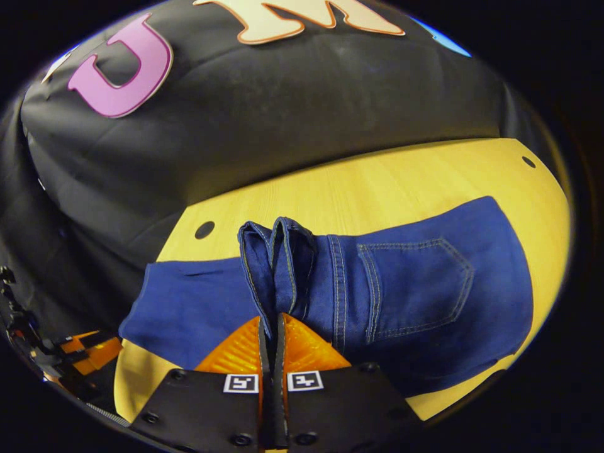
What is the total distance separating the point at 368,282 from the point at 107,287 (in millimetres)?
949

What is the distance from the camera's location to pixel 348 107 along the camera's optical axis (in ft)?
1.06

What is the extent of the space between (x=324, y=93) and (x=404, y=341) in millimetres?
430

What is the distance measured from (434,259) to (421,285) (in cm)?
3.7

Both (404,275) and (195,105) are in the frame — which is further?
(195,105)

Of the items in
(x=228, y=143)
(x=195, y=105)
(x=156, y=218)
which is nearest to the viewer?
(x=195, y=105)

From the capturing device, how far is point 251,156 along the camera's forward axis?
413 millimetres

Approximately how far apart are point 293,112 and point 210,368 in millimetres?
421

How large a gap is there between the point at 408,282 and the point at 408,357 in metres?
0.09

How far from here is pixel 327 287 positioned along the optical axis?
6.77 inches

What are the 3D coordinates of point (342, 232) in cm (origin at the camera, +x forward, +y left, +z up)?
(29.8, -6.1, -1.0)

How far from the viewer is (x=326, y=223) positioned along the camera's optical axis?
0.32 metres

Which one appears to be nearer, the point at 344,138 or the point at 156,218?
the point at 344,138

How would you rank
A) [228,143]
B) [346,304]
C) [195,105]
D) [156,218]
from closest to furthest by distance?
[346,304] < [195,105] < [228,143] < [156,218]

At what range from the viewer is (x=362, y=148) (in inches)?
16.07

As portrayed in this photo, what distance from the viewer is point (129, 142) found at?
0.31m

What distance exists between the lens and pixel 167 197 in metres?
0.47

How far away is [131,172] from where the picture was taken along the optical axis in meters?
0.37

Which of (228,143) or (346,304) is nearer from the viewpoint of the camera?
(346,304)

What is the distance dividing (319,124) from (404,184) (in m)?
0.21

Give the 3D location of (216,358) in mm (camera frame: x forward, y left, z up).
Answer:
(73, 39, -75)

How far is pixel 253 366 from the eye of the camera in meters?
0.07

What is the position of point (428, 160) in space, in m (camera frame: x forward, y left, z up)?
(0.348, -0.278, 0.159)
